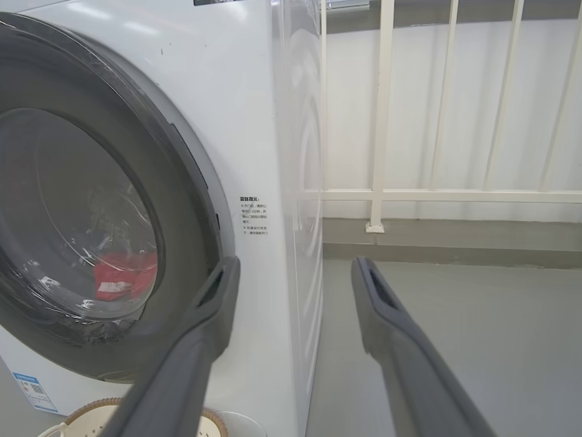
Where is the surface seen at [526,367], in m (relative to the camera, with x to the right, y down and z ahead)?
(0.570, 0.359, 0.708)

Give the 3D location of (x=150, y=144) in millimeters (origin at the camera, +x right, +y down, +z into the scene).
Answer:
(-135, -70, 295)

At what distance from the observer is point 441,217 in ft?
4.647

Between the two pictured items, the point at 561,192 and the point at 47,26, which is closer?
the point at 47,26

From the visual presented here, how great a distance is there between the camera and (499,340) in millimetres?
793

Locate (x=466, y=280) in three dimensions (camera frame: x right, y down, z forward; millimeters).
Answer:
(623, 222, 1077)

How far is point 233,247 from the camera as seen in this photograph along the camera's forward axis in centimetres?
36.9

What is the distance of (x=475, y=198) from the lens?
1227 millimetres

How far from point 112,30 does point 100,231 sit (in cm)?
33.5

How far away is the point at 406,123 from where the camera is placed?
4.263 feet

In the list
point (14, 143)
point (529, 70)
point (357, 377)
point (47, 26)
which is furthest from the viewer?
point (529, 70)

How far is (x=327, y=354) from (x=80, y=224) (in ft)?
2.073

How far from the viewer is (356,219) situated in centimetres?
147.0

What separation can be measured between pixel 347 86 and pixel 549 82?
2.406 feet

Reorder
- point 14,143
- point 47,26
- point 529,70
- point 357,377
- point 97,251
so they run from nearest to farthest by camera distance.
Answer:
point 47,26 → point 14,143 → point 97,251 → point 357,377 → point 529,70

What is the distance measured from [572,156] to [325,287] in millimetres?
1124

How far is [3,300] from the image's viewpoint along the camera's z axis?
1.496ft

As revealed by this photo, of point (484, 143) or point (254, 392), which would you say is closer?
point (254, 392)

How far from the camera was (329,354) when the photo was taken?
773 millimetres

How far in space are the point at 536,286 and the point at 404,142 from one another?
0.723 meters

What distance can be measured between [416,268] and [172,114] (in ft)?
3.593

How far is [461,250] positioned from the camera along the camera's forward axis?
45.63 inches

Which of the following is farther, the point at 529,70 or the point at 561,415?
the point at 529,70
